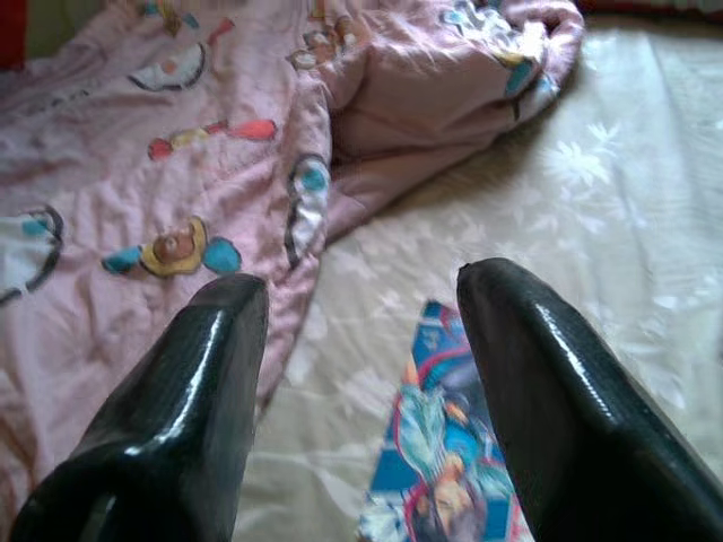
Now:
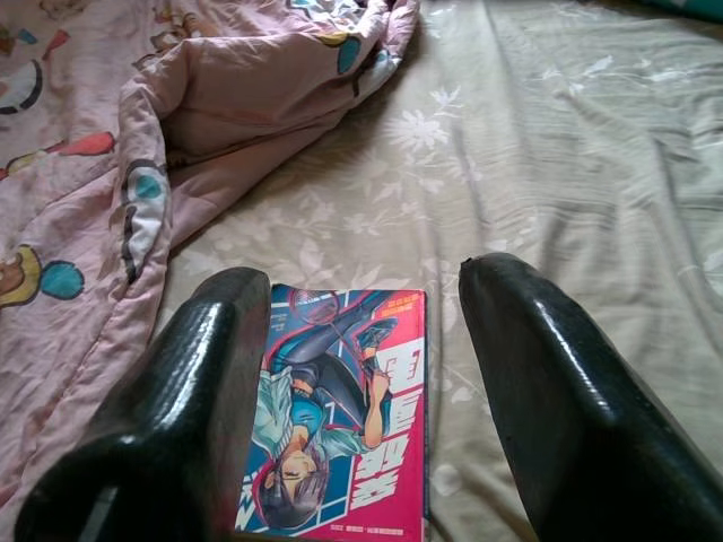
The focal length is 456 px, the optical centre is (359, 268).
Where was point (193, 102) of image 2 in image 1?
[362, 104]
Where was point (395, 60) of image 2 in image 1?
[555, 88]
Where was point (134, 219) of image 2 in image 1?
[299, 209]
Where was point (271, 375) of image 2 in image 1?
[423, 394]
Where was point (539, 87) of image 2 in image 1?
[712, 136]
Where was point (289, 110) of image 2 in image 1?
[451, 124]
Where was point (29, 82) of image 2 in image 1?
[195, 64]
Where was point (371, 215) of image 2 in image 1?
[524, 244]
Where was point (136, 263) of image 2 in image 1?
[297, 253]
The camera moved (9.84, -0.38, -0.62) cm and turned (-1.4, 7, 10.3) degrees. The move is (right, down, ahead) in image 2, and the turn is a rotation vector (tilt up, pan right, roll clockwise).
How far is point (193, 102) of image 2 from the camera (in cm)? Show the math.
Match in image 1: (362, 104)
Lens distortion: small
Without the rotation = (362, 104) rotated by (1.4, -7, -10.3) degrees = (275, 97)
Shift in x = 275 - 193 = 82 px
Pixels from centre = 275 - 359 = -84 px
Depth = (focal length × move right - pixels from centre × move ahead) / shift = (456 × 9.84 - (-84) × (-0.62)) / 82 = (4487.04 - 52.08) / 82 = 4434.96 / 82 = 54.1 cm
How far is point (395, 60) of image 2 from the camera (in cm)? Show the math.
Match in image 1: (555, 88)
Lens distortion: small
Without the rotation = (555, 88) rotated by (1.4, -7, -10.3) degrees = (459, 56)
Shift in x = 459 - 395 = 64 px
Pixels from centre = 459 - 359 = 100 px
Depth = (focal length × move right - pixels from centre × move ahead) / shift = (456 × 9.84 - 100 × (-0.62)) / 64 = (4487.04 - (-62)) / 64 = 4549.04 / 64 = 71.1 cm
